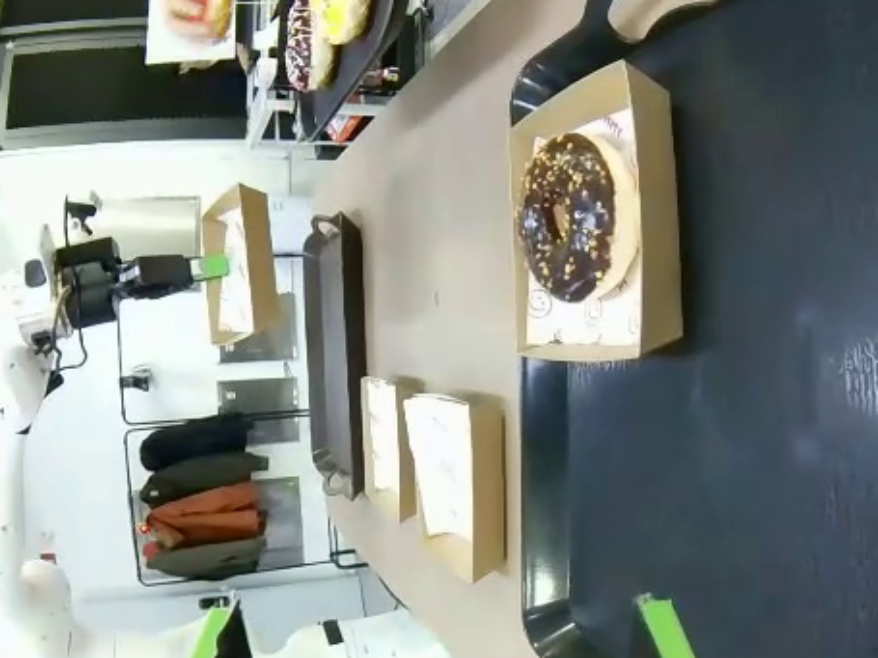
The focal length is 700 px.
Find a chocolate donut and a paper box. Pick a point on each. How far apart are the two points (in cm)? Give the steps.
Chocolate donut: pixel (572, 217), depth ~ 35.0 cm
Paper box: pixel (473, 462), depth ~ 52.9 cm
Difference across the image ~ 14.2 cm
Depth difference = 52.9 - 35.0 = 17.9 cm
Straight-line distance = sqrt(difference across the image**2 + depth difference**2) = sqrt(14.2**2 + 17.9**2) = 22.8 cm
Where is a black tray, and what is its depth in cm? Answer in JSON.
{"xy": [740, 475], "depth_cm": 29.9}
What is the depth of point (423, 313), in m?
0.687
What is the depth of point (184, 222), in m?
4.349
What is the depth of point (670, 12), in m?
0.294
